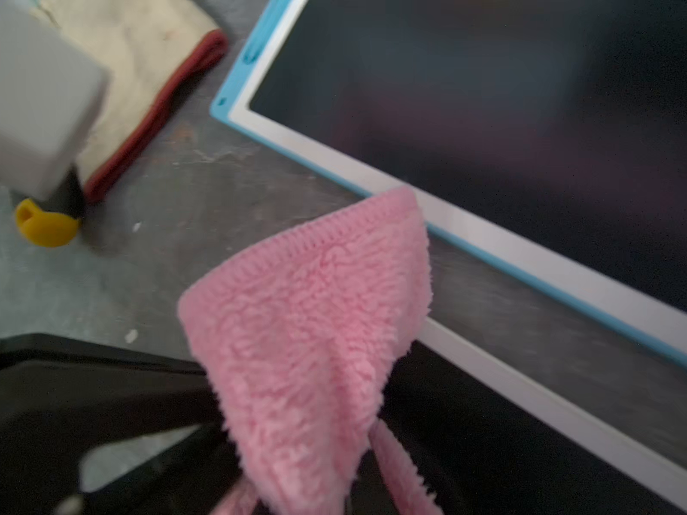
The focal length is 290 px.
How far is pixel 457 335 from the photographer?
0.340 feet

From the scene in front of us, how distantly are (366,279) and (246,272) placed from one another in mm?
32

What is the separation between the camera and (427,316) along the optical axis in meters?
0.11

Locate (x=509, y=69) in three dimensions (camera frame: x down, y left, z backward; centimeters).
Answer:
(-6.6, -6.2, -11.2)

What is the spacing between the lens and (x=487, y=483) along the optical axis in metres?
0.09

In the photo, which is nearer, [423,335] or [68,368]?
[68,368]

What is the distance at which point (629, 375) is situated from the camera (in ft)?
0.29

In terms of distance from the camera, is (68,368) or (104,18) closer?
(68,368)

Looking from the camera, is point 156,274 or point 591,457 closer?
point 591,457

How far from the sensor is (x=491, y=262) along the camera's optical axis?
104mm

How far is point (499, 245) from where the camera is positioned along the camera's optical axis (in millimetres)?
103

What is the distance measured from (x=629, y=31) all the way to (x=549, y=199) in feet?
0.20

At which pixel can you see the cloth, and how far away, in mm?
[311,335], 73 mm

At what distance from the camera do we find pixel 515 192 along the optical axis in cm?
10.3

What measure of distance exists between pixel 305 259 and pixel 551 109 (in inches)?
3.93

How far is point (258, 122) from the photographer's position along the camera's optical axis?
0.484 feet

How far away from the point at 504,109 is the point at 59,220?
9.59 inches

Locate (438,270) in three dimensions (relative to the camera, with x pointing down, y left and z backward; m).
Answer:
(0.004, -0.035, -0.109)
